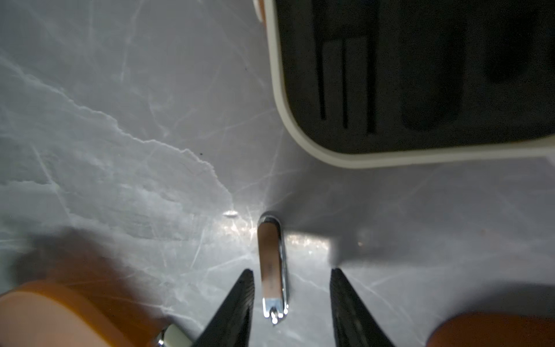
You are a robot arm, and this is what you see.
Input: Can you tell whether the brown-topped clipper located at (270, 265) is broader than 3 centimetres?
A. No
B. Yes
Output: A
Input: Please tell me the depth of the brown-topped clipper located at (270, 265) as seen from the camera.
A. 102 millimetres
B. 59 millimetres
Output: A
